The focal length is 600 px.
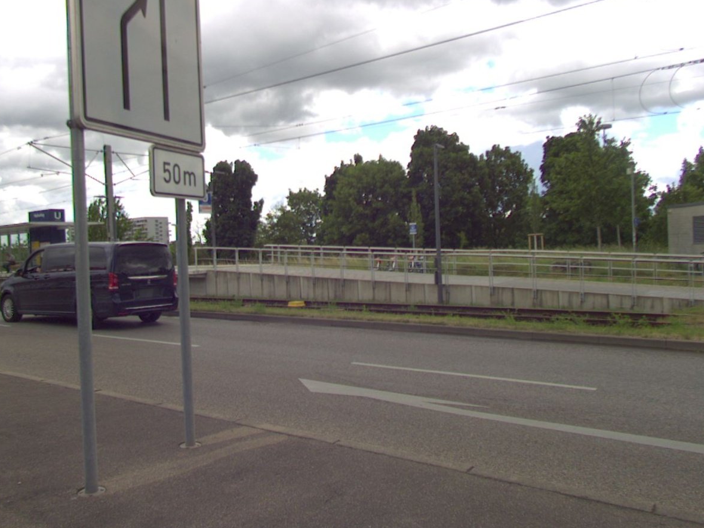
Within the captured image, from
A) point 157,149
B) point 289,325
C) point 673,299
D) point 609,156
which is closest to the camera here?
point 157,149

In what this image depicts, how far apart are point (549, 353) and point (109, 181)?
26505 millimetres

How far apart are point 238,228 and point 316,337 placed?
4926 centimetres

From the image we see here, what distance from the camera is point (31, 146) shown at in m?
26.4

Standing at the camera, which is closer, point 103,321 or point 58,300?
point 103,321

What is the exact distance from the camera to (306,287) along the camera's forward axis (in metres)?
21.1

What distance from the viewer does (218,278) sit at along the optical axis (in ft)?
76.1

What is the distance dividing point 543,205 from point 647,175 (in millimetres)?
7158

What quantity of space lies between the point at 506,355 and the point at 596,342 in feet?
6.06

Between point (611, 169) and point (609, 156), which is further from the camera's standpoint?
point (611, 169)

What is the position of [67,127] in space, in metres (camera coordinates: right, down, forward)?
(-1.58, -0.74, 3.14)

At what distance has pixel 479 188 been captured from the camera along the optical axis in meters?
44.2

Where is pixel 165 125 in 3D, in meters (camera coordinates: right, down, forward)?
(-1.25, -0.90, 3.86)

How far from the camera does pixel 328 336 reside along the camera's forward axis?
36.2ft

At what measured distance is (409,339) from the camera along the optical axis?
411 inches

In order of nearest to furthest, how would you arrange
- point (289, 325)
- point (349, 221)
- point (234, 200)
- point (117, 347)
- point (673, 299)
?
point (117, 347), point (289, 325), point (673, 299), point (349, 221), point (234, 200)

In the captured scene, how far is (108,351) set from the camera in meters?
9.50

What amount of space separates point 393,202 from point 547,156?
1189 cm

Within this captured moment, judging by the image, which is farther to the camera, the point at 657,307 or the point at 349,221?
the point at 349,221

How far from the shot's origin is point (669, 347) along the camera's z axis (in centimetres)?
930

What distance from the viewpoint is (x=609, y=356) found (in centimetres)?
867

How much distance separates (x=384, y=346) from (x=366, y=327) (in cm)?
224

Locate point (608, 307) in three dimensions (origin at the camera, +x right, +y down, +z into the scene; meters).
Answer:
(6.49, 1.08, 16.08)
